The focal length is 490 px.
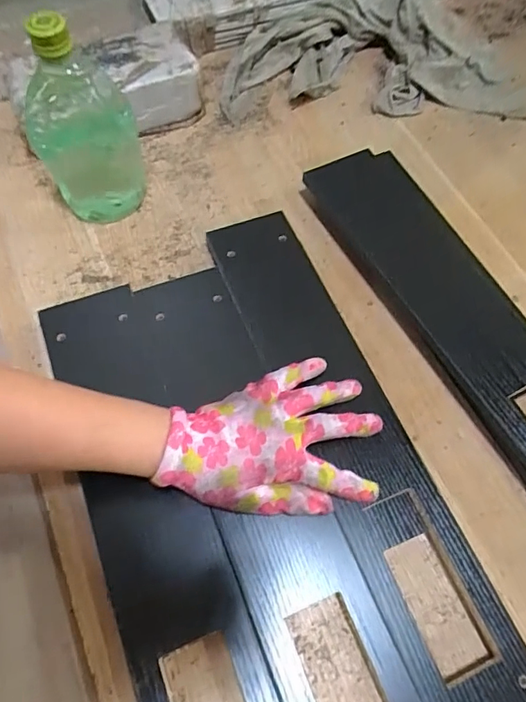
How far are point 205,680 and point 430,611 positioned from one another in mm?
176

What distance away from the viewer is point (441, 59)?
1.969 feet

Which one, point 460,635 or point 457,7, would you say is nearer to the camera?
point 460,635

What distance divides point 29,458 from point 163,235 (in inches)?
10.97

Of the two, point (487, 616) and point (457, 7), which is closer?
point (487, 616)

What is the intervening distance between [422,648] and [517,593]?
0.097 meters

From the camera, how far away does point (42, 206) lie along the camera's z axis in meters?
0.533

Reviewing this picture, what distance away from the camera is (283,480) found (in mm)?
363

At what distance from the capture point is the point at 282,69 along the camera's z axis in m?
0.627

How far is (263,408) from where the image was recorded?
1.248 feet

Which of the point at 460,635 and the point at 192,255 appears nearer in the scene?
the point at 460,635

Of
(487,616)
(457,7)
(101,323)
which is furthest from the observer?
(457,7)

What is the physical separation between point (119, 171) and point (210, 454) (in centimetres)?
32.7

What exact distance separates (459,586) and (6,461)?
335 millimetres

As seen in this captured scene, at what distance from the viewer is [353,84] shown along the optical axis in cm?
62.9

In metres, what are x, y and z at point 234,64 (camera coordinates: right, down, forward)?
(-0.034, -0.348, 0.601)

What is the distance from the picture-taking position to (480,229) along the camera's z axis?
53.6 cm

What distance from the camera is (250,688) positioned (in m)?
0.323

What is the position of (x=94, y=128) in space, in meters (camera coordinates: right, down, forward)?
(-0.153, -0.203, 0.452)

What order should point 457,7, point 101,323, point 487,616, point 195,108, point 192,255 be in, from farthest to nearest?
point 457,7 > point 195,108 > point 192,255 > point 101,323 > point 487,616

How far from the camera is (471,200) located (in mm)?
552

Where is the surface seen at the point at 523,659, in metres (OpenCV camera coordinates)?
(0.185, 0.219, 0.335)

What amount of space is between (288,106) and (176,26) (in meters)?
0.169
